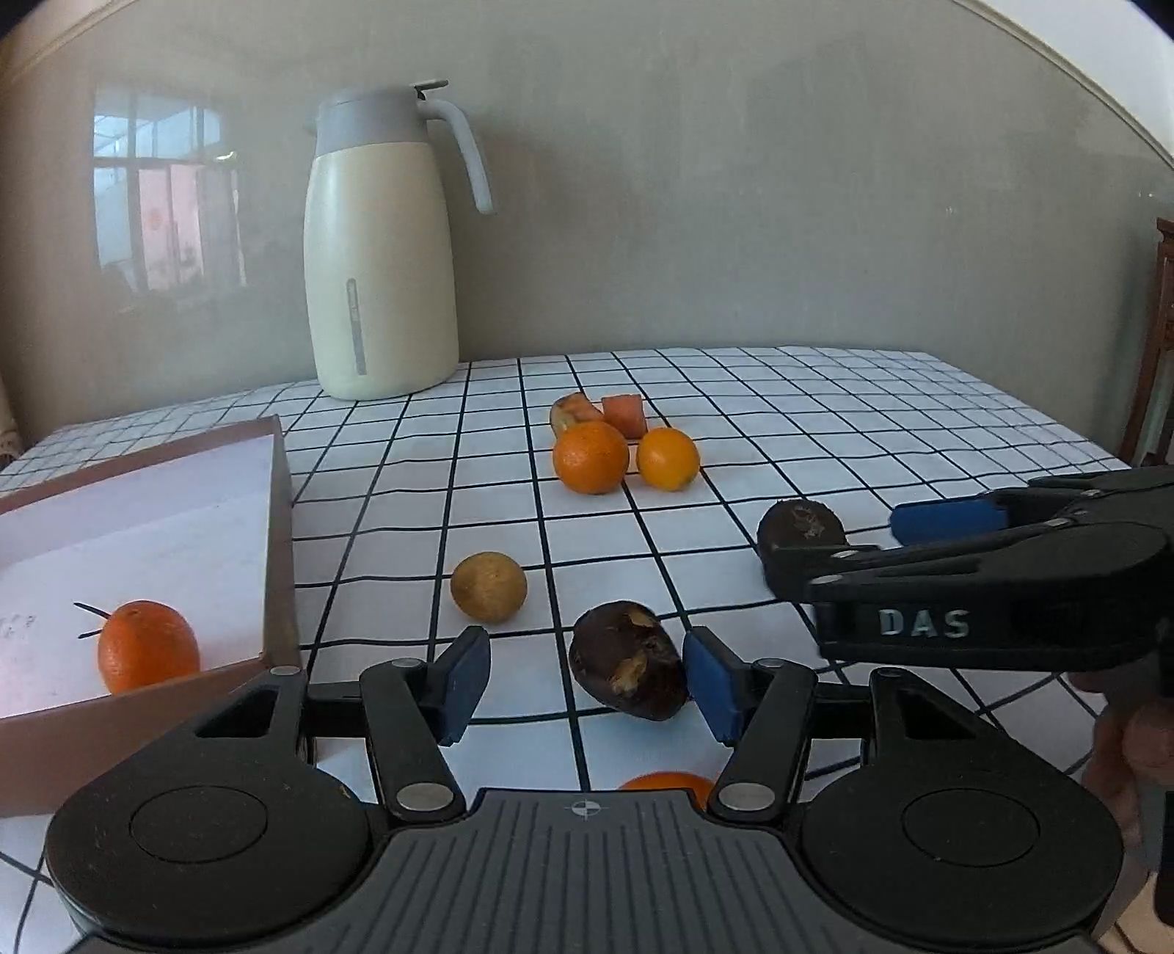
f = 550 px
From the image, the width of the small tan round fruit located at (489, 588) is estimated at 3 centimeters.
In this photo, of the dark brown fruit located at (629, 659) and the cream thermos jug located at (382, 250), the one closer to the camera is the dark brown fruit.
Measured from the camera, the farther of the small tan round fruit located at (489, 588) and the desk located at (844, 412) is the desk.
